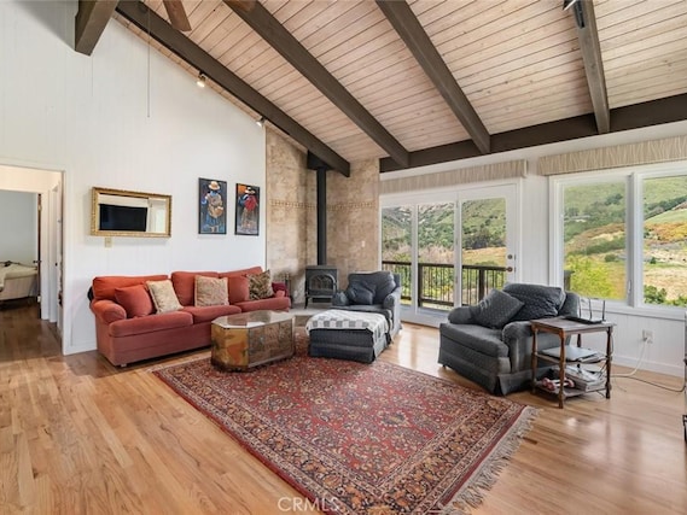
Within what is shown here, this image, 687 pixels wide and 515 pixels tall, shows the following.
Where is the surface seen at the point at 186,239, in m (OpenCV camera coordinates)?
(-2.22, -0.26, 4.79)

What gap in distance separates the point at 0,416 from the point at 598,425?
13.7 ft

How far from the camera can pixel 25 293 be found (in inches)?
247

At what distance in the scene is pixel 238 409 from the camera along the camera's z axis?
2.52 meters

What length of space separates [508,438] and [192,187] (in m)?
4.64

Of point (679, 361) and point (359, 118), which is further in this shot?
point (359, 118)

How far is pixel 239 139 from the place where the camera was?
5363 millimetres

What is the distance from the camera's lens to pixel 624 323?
147 inches

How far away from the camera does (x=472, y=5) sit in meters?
3.01

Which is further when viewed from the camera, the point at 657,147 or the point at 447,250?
the point at 447,250

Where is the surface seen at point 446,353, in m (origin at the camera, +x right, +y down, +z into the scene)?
(0.99, 0.93, 3.41)

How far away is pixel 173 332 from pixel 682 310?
5087 mm

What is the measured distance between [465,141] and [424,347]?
280cm

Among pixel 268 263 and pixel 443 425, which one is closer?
pixel 443 425

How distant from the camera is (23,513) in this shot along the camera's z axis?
4.96ft

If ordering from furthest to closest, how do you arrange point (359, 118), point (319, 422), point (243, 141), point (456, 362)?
point (243, 141)
point (359, 118)
point (456, 362)
point (319, 422)

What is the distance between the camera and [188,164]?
4.79m

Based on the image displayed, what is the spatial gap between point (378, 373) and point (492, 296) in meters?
1.34

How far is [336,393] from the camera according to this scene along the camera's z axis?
2.83 m

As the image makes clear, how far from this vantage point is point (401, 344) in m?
4.34

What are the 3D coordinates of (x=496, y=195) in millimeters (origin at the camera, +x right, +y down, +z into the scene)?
(1991, -806, 4630)

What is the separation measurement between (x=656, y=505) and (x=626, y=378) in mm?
2015

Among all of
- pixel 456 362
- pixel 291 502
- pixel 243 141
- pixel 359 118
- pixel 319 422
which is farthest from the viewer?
pixel 243 141
